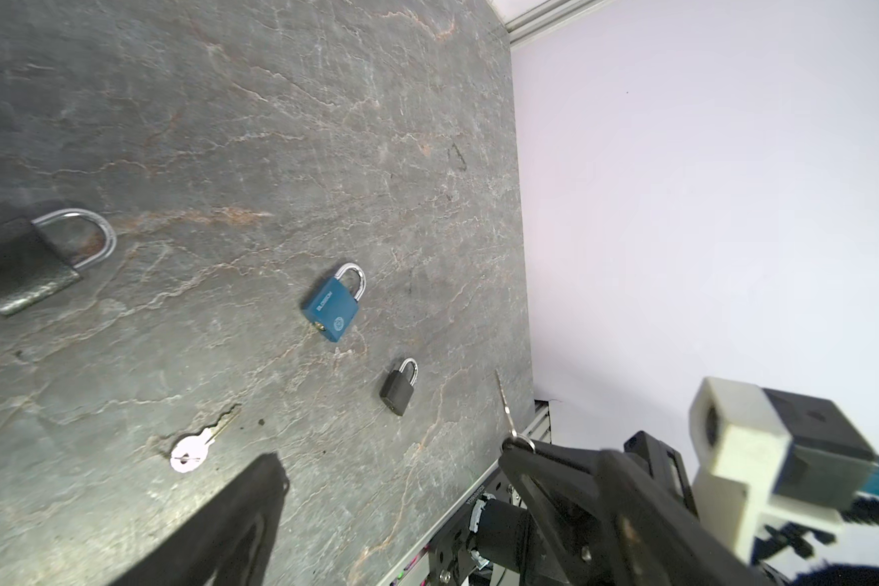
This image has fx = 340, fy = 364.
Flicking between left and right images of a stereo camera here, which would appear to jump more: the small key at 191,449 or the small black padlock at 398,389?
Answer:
the small key
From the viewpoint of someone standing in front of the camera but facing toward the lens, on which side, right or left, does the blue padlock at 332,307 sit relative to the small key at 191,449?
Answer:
left
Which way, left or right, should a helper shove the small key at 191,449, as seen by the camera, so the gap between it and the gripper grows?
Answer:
left
